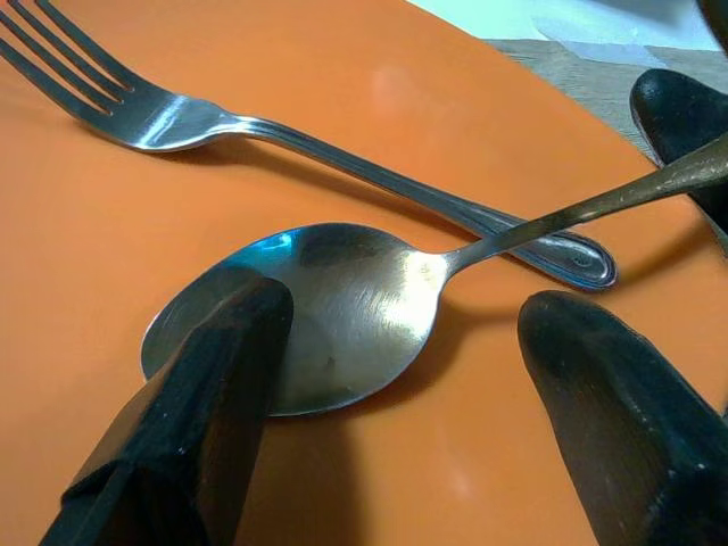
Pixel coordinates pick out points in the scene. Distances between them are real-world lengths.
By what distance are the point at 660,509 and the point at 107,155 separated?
144 millimetres

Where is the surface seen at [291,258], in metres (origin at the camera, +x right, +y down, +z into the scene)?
(-0.018, -0.004, 0.110)

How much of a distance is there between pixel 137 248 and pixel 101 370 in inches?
1.30

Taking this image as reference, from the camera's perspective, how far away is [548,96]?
0.180 m

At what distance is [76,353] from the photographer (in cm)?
9.5

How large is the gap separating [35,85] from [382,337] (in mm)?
118

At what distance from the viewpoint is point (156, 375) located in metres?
0.069

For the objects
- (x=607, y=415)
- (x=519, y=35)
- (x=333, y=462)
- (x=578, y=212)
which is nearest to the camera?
(x=607, y=415)

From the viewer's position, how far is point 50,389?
0.293 ft

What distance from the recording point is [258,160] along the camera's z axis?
13.7cm

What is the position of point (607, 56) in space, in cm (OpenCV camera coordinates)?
(11.6, -10.7, 22.1)

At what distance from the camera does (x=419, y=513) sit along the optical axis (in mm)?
86

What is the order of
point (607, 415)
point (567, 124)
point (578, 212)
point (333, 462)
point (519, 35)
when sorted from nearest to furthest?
point (607, 415)
point (333, 462)
point (578, 212)
point (567, 124)
point (519, 35)

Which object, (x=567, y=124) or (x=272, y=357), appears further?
(x=567, y=124)

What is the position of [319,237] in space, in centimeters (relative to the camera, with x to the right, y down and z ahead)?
(-1.2, -0.9, 11.3)

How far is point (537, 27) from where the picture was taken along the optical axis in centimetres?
22.6

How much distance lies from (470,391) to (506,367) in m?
0.011

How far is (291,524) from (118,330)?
0.182 feet

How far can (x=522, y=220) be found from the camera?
134 millimetres

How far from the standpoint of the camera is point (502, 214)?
0.433 feet

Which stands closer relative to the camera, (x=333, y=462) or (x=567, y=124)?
(x=333, y=462)

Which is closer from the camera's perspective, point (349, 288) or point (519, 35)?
point (349, 288)
